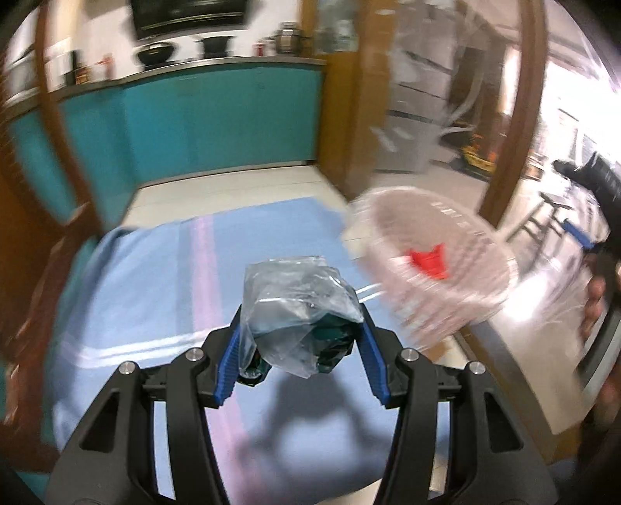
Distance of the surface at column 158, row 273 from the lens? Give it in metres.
0.292
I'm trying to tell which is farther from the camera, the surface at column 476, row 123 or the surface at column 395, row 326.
surface at column 476, row 123
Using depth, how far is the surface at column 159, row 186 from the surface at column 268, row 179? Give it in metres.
0.752
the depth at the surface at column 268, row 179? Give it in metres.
1.470
